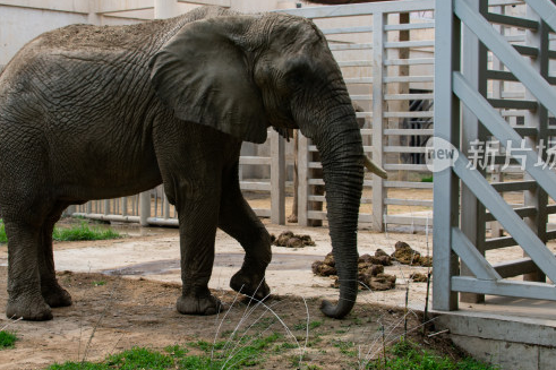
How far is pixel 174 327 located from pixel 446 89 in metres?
2.46

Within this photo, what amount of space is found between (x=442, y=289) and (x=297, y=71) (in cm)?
173

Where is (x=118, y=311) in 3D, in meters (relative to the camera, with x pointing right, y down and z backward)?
(-1.23, 0.98, -7.02)

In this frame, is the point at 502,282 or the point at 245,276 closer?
the point at 502,282

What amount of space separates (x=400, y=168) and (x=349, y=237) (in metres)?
5.45

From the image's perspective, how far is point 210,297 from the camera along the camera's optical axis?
6.79 metres

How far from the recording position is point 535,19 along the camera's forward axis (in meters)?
6.64

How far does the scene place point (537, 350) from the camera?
5719mm

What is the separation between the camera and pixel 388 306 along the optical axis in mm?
6777

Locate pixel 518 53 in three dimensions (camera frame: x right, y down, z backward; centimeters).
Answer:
(148, -81, -573)

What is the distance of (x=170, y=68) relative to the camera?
6.40 metres

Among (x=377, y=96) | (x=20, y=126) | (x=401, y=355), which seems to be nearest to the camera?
(x=401, y=355)

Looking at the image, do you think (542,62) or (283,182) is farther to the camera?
(283,182)

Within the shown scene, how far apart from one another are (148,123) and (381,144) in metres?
5.21

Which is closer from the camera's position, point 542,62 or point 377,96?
point 542,62

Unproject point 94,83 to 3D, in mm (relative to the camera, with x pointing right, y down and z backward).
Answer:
(-1375, -764, -6791)

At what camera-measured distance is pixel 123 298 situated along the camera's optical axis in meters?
7.57

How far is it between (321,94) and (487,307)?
1826mm

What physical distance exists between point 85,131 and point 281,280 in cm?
243

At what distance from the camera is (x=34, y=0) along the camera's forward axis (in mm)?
18997

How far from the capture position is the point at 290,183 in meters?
19.5

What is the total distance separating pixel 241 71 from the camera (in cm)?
645

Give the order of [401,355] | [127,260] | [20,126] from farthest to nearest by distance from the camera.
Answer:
[127,260] > [20,126] > [401,355]
